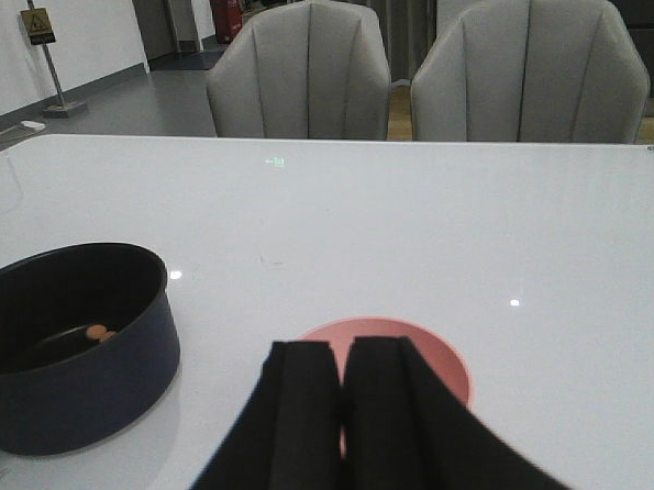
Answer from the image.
Query: Which is nearer to us in this shot, point 84,216 or point 73,326?
Result: Point 73,326.
Query: How far from the camera would you say point 267,114 is?
Result: 141.8 centimetres.
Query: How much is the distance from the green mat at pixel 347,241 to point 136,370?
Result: No green mat in this image.
Query: Is there a pink bowl in view?
Result: Yep.
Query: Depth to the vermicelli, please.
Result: Not in frame.
